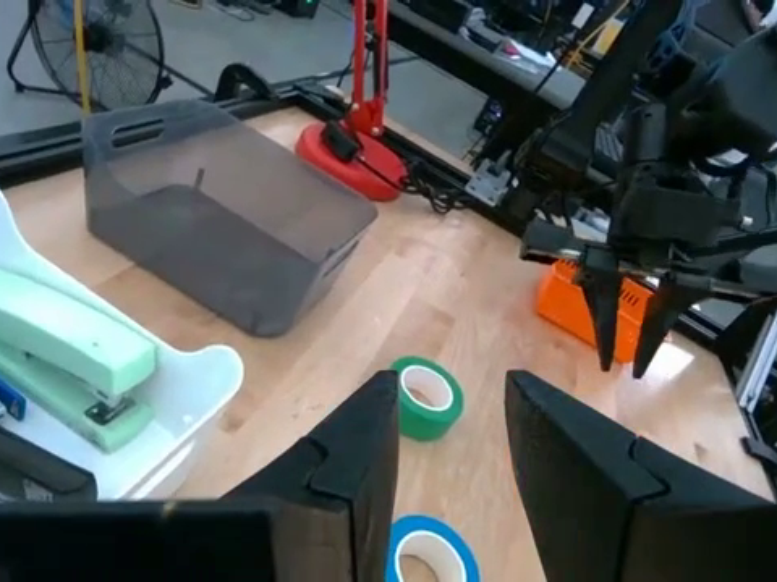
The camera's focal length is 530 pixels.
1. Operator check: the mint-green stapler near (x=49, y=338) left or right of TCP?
Left
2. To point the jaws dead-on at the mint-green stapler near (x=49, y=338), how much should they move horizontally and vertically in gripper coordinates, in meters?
Left 0.180 m; down 0.050 m
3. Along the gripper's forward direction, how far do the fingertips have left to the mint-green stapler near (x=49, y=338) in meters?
0.132 m
